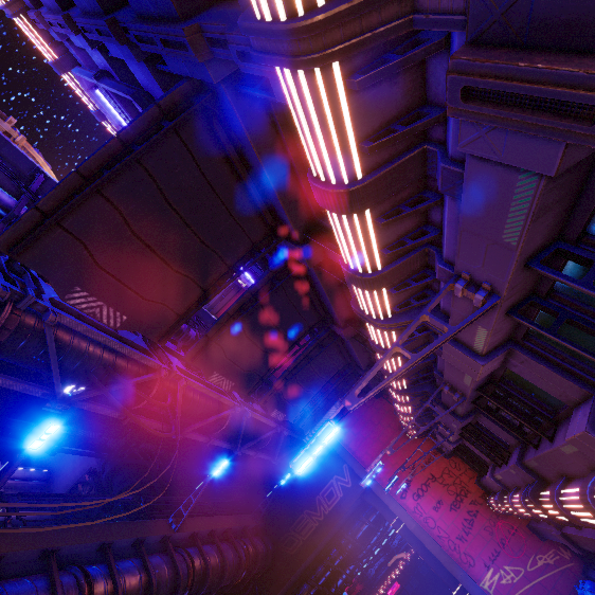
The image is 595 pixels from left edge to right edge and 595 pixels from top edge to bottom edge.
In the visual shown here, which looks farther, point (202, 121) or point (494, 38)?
point (202, 121)

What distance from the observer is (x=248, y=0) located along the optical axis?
3.30 metres

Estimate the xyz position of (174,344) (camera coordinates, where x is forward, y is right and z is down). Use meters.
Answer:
(16.67, -6.16, 2.34)

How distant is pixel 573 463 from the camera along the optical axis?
6541 millimetres

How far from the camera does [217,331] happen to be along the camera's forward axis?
9432 millimetres

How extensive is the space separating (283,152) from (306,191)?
102 centimetres

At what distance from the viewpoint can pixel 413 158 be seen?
3860mm

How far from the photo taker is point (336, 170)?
149 inches

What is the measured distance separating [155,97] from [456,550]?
2160 cm

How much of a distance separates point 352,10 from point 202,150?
15.3 feet

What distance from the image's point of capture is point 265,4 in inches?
102

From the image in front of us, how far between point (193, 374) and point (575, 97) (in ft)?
45.1

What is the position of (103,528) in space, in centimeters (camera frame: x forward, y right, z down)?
(1075, -631, 749)

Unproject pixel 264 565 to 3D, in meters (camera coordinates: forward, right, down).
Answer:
(18.85, -1.90, 15.03)

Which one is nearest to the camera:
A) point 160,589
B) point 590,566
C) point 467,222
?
point 467,222

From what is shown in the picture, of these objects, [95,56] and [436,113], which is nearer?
[436,113]

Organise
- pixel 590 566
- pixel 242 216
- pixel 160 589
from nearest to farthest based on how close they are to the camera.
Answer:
pixel 242 216 < pixel 160 589 < pixel 590 566

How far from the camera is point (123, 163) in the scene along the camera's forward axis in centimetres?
540

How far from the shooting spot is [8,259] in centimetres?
818

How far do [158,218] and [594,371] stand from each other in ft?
25.5

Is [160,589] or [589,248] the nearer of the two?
[589,248]

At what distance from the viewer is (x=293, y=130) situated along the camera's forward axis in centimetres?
619

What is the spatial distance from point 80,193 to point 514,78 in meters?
5.79
